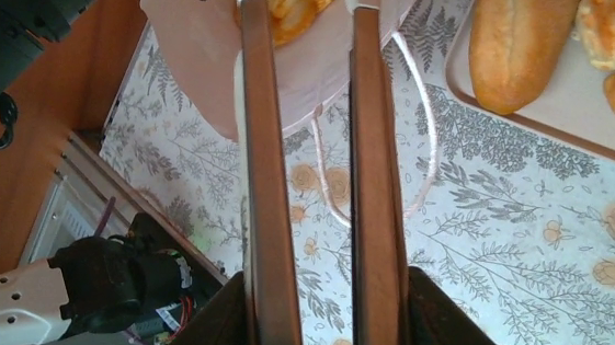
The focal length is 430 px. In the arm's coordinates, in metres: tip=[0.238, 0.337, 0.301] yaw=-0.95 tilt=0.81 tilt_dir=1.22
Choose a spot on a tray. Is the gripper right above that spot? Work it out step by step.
Tray: pixel (573, 114)
Going straight down, the gripper lands at: (327, 289)
Offset right in the image: about 0.054 m
Offset up in the image: about 0.093 m
Image right, in the arm's axes = (cos(yaw), sin(yaw)) = (cos(-0.95), sin(-0.95)) = (0.582, -0.813)
Image up, in the arm's axes = (-sin(yaw), cos(yaw)) = (0.813, 0.582)
Move = offset right * image right + offset up * image up = 0.054 * (0.582, -0.813) + 0.093 * (0.813, 0.582) = (0.107, 0.010) m
Goal = tip + move = (0.238, 0.337) + (0.107, 0.010) = (0.345, 0.347) m
Distance to move = sqrt(0.107^2 + 0.010^2) = 0.107 m
Lined up (within 0.02 m)? 0.107 >= 0.02, so no
